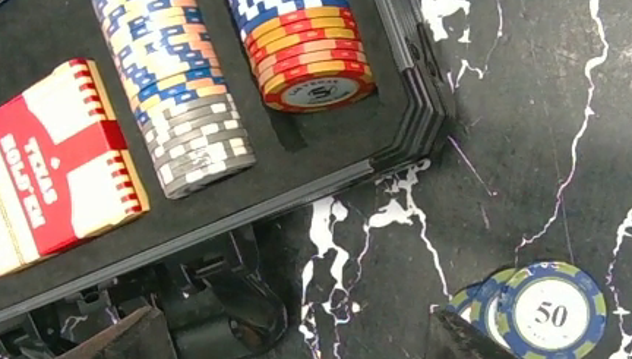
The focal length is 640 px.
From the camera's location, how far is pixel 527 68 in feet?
0.80

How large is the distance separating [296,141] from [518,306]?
106 mm

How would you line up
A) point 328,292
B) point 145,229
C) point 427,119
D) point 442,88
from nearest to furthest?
1. point 427,119
2. point 442,88
3. point 145,229
4. point 328,292

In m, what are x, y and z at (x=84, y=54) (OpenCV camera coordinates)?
(-0.093, -0.050, 0.263)

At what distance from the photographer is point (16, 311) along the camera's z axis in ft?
0.96

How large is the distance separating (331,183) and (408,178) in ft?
0.18

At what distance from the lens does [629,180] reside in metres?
0.23

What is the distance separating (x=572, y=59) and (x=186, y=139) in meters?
0.14

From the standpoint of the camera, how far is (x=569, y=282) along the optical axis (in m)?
0.23

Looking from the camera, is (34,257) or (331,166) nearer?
(331,166)

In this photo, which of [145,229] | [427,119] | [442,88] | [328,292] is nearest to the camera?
[427,119]

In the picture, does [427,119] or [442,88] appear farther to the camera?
[442,88]

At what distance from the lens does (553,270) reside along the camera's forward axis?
0.24 m

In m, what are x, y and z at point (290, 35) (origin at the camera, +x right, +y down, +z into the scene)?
(-0.008, -0.045, 0.209)

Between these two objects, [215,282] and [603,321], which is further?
[215,282]

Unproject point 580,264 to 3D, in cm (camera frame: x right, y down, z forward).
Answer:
(10.2, 3.3, 24.0)

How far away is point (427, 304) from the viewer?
0.871 ft

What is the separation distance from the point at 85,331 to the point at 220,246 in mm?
106

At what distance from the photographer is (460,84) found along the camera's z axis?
25.5 centimetres

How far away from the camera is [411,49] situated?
0.703 feet

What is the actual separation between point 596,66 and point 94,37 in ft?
0.63

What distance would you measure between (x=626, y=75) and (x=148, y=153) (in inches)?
7.13

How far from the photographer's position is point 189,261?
254 mm
